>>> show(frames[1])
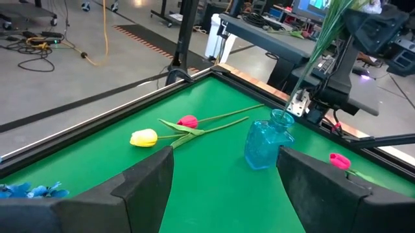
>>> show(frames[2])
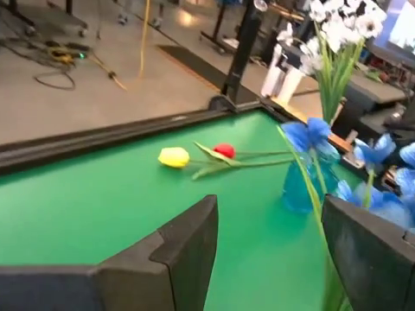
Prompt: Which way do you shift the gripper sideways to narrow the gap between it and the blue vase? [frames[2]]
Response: right

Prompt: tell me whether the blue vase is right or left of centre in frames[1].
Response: right

